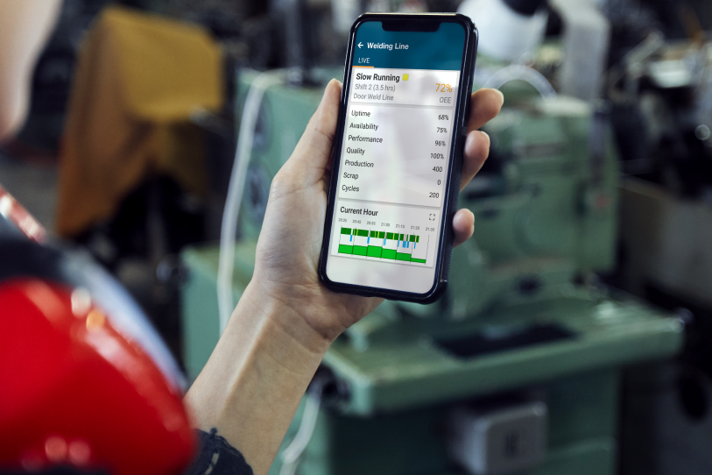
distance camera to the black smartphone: 62.2 centimetres.
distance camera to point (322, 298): 62.5 centimetres.
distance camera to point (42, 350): 42.9 centimetres.
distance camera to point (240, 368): 62.5 centimetres.
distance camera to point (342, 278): 61.9 centimetres.
